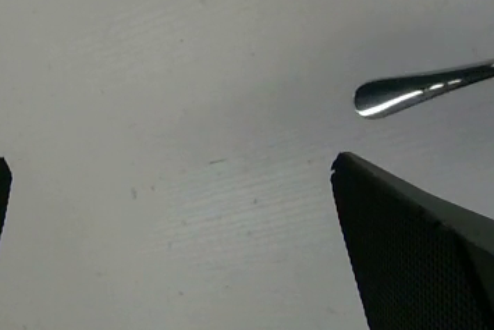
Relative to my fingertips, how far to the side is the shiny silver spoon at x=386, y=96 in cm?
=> Around 9.7 centimeters right.
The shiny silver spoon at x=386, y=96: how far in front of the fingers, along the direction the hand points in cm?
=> Looks like 7.6 centimeters.
